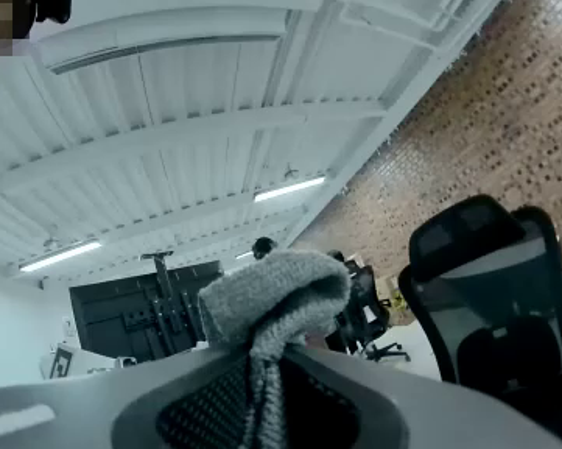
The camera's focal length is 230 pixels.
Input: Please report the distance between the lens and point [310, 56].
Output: approx. 6.4 ft
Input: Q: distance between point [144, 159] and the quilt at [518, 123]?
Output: not in the image
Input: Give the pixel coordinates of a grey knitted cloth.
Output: [270, 292]
